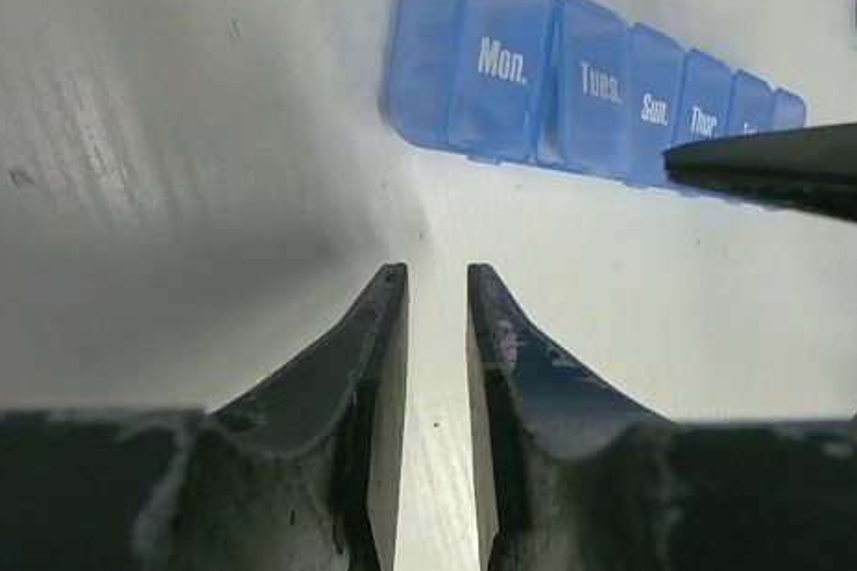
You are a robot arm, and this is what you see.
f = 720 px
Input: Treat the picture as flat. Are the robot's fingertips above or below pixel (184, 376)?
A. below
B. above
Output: B
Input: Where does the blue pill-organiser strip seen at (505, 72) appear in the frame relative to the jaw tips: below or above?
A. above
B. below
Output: A
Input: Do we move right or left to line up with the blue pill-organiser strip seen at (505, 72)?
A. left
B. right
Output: B
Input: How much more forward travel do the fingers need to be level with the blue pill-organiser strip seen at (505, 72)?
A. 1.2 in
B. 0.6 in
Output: A
